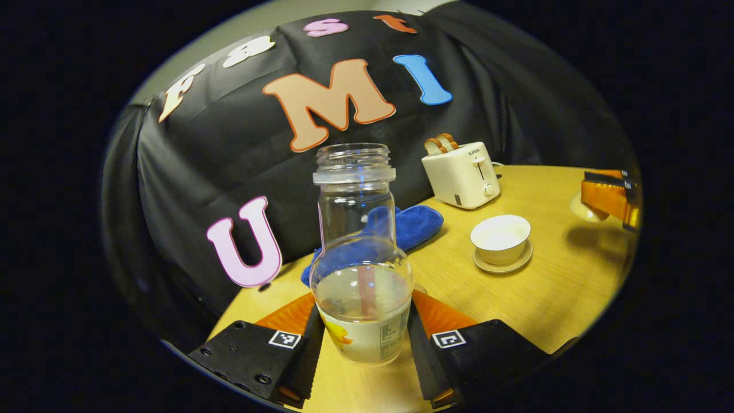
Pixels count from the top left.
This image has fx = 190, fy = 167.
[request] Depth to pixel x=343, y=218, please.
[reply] 8.7 cm
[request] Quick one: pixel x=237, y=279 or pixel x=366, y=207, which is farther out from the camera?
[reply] pixel x=237, y=279
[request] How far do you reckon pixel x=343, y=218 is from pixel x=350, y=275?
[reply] 3.3 cm
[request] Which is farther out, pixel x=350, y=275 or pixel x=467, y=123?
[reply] pixel x=467, y=123
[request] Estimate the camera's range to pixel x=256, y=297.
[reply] 41.3 cm
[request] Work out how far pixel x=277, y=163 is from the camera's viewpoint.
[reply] 49.3 cm
